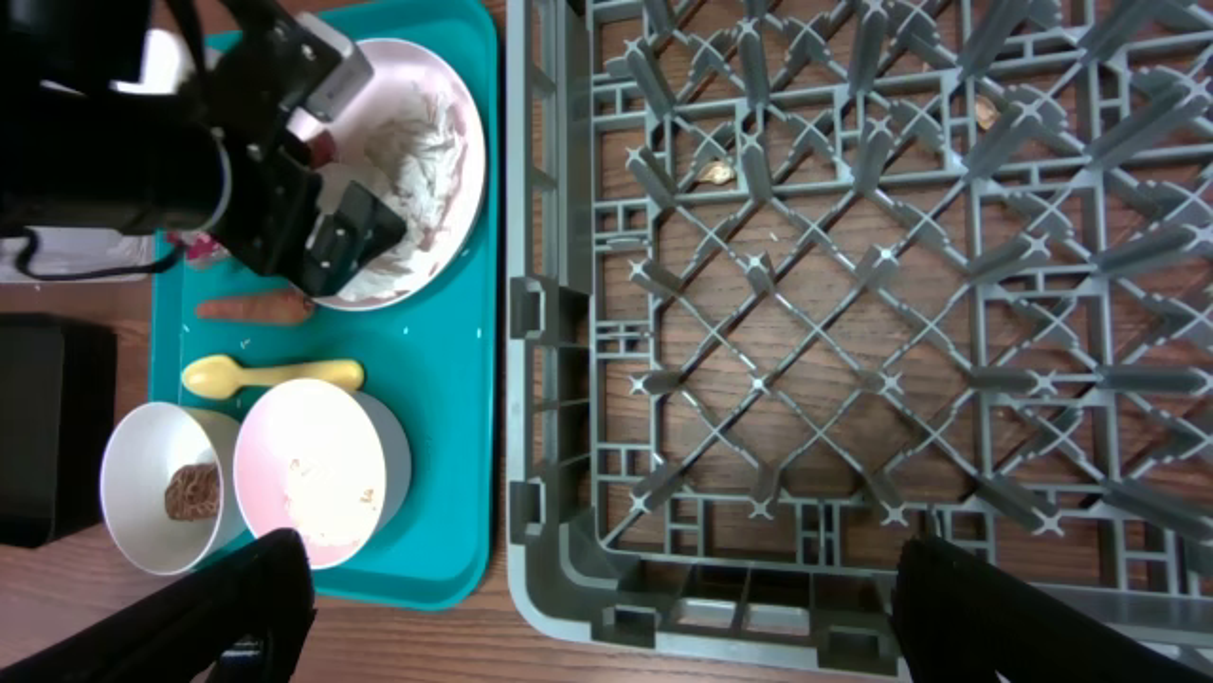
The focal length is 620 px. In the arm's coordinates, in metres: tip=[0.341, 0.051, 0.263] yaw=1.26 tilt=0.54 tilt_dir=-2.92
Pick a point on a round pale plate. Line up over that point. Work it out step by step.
Round pale plate: pixel (410, 69)
Spot straight below the gripper: (738, 417)
Offset right in the picture ≈ -0.216 m
Offset up in the picture ≈ 0.224 m
Picture right, in the arm's axes = (cos(yaw), sin(yaw)) = (cos(1.26), sin(1.26)) = (0.306, 0.952)
Picture up, in the arm's axes = (-sin(yaw), cos(yaw)) = (-0.952, 0.306)
Move = offset right · picture right + offset up · picture up = -0.216 · (0.306, 0.952) + 0.224 · (-0.952, 0.306) = (-0.279, -0.137) m
New position = tip + move = (0.341, 0.051) + (-0.279, -0.137) = (0.062, -0.086) m
Length of the move = √((-0.279)² + (-0.137)²) = 0.311 m
Lined up before the move (within 0.02 m)? 0.311 ≥ 0.02, so no
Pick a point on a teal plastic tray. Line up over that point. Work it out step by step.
Teal plastic tray: pixel (423, 342)
Spot straight below the gripper: (738, 417)
Offset right in the picture ≈ -0.210 m
Offset up in the picture ≈ 0.042 m
Picture right, in the arm's axes = (cos(yaw), sin(yaw)) = (cos(1.26), sin(1.26)) = (0.306, 0.952)
Picture up, in the arm's axes = (-sin(yaw), cos(yaw)) = (-0.952, 0.306)
Move = offset right · picture right + offset up · picture up = -0.210 · (0.306, 0.952) + 0.042 · (-0.952, 0.306) = (-0.104, -0.187) m
New position = tip + move = (0.341, 0.051) + (-0.104, -0.187) = (0.237, -0.136) m
Length of the move = √((-0.104)² + (-0.187)²) = 0.214 m
Lined up before the move (within 0.02 m)? 0.214 ≥ 0.02, so no
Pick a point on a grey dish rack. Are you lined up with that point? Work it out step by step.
Grey dish rack: pixel (1088, 69)
Spot straight below the gripper: (738, 417)
Offset right in the picture ≈ 0.167 m
Offset up in the picture ≈ 0.174 m
Picture right, in the arm's axes = (cos(yaw), sin(yaw)) = (cos(1.26), sin(1.26)) = (0.306, 0.952)
Picture up, in the arm's axes = (-sin(yaw), cos(yaw)) = (-0.952, 0.306)
Move = offset right · picture right + offset up · picture up = 0.167 · (0.306, 0.952) + 0.174 · (-0.952, 0.306) = (-0.115, 0.212) m
New position = tip + move = (0.341, 0.051) + (-0.115, 0.212) = (0.226, 0.263) m
Length of the move = √((-0.115)² + 0.212²) = 0.241 m
Lined up (within 0.02 m)? 0.241 ≥ 0.02, so no
